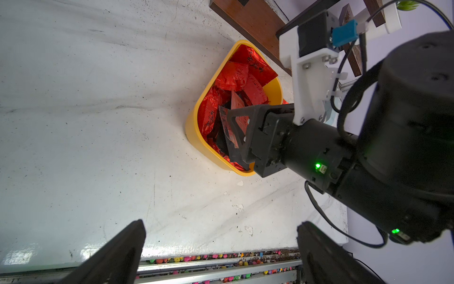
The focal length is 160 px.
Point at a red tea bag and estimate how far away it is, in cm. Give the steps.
Pixel: (232, 77)
Opposite edges: (219, 74), (246, 79)
Size in the image = sqrt((246 - 219)^2 + (79 - 74)^2) = 27 px
Actual size: about 5.3 cm
Distance from the camera = focal length * actual size / size in the image = 160 * 5.3 / 27 = 31.4 cm
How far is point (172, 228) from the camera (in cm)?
25.7
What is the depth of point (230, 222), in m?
0.323
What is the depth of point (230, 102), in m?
0.297
